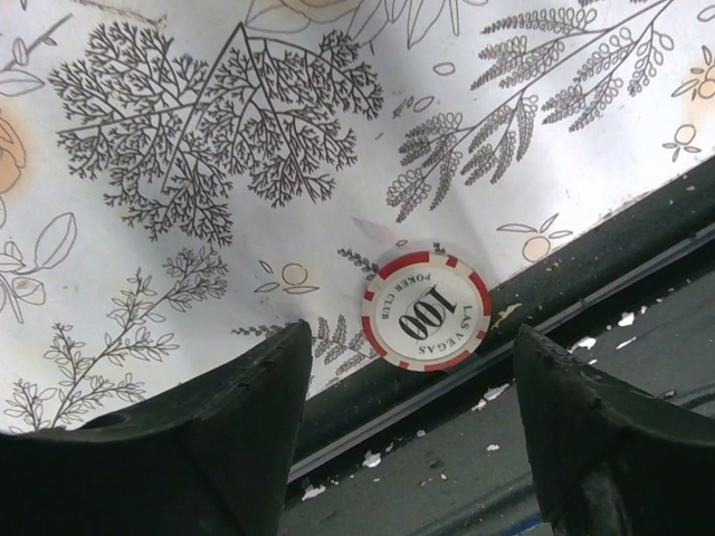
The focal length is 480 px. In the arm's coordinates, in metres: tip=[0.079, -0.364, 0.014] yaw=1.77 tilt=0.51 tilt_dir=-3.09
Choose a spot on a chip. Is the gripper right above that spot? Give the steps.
Chip: at (428, 302)
Spot straight below the gripper: (408, 329)
Error right in the image ≈ 0.006 m
Error up in the image ≈ 0.010 m
Image right, in the arm's axes = (cos(yaw), sin(yaw)) = (cos(1.77), sin(1.77)) = (-0.198, 0.980)
Image up, in the arm's axes = (-sin(yaw), cos(yaw)) = (-0.980, -0.198)
Move = error right × image right + error up × image up = 0.006 × (-0.198, 0.980) + 0.010 × (-0.980, -0.198) = (-0.011, 0.004) m
New position = tip + move = (0.079, -0.364) + (-0.011, 0.004) = (0.068, -0.360) m
Length of the move = √((-0.011)² + 0.004²) = 0.012 m
Lined up (within 0.02 m)? 0.012 < 0.02, so yes
